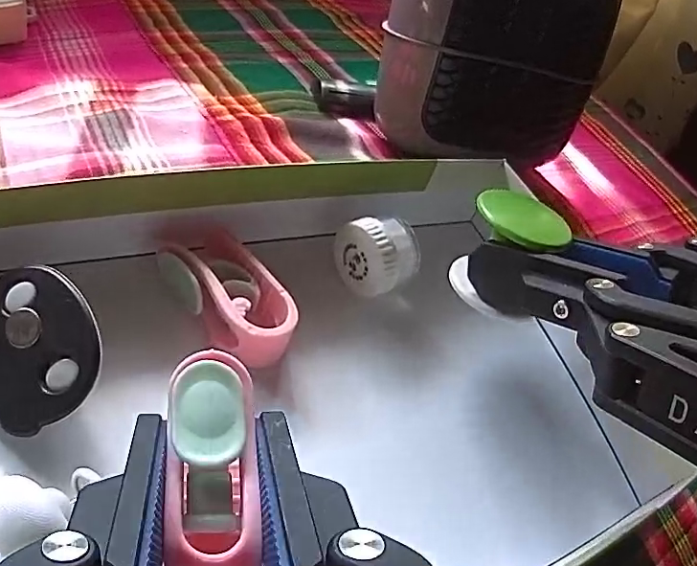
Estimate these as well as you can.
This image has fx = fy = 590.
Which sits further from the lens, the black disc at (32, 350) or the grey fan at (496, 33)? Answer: grey fan
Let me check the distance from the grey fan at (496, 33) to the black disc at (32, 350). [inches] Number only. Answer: 8.7
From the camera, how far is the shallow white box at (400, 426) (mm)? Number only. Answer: 181
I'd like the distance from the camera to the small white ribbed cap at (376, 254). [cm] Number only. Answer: 19.3
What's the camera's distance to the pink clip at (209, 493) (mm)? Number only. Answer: 97
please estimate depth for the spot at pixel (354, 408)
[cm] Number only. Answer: 17.9
